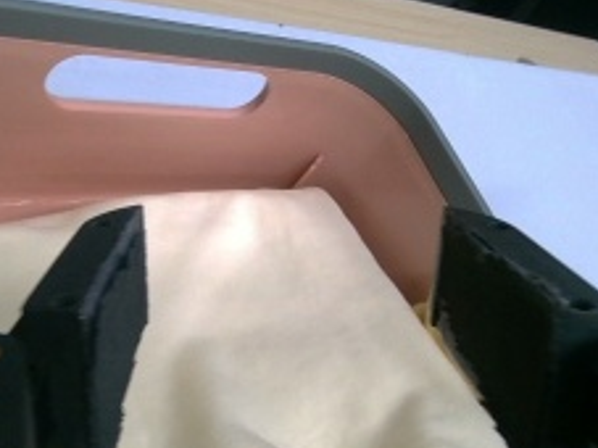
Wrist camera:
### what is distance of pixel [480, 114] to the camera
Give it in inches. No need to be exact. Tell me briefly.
The depth of pixel [480, 114] is 18 inches.

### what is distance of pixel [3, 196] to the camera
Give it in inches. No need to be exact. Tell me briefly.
The depth of pixel [3, 196] is 8 inches.

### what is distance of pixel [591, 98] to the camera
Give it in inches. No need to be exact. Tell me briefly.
The depth of pixel [591, 98] is 23 inches.

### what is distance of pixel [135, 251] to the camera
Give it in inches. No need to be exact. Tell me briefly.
The depth of pixel [135, 251] is 4 inches.

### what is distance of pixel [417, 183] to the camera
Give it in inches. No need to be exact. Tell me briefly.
The depth of pixel [417, 183] is 9 inches.

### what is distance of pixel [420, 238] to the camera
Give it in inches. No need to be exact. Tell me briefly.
The depth of pixel [420, 238] is 9 inches.

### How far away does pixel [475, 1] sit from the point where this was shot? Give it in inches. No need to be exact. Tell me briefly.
The depth of pixel [475, 1] is 67 inches.

